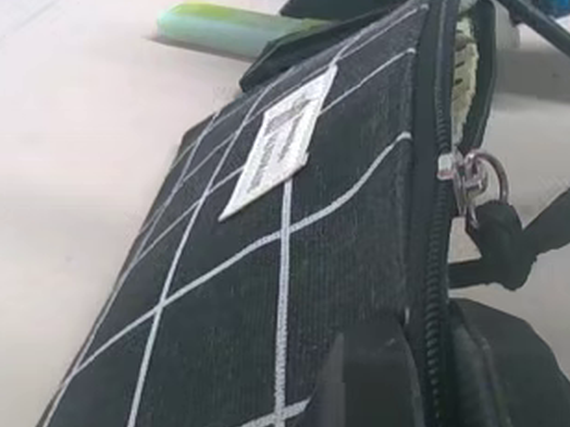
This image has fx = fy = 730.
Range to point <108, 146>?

32.7 cm from the camera.

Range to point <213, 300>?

15.4 cm from the camera.

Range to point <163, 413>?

14.1 cm from the camera.

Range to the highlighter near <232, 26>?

37.3 cm from the camera.

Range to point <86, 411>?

16.4 cm from the camera.

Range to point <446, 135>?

12.1 cm from the camera.

